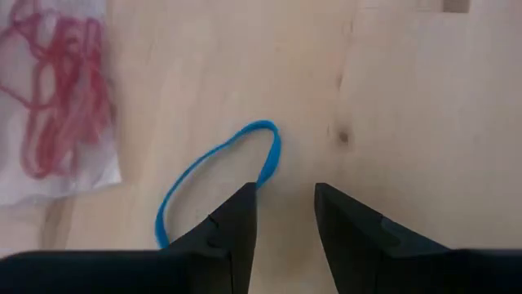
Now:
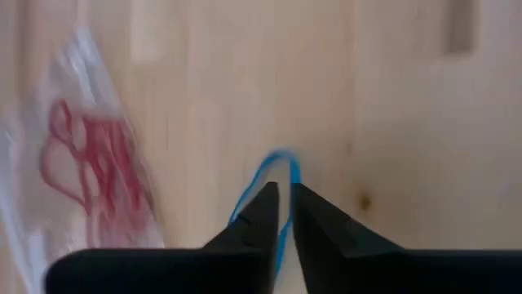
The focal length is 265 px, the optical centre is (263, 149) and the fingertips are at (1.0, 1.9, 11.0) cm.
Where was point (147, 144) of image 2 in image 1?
[123, 56]
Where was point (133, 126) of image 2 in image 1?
[112, 36]
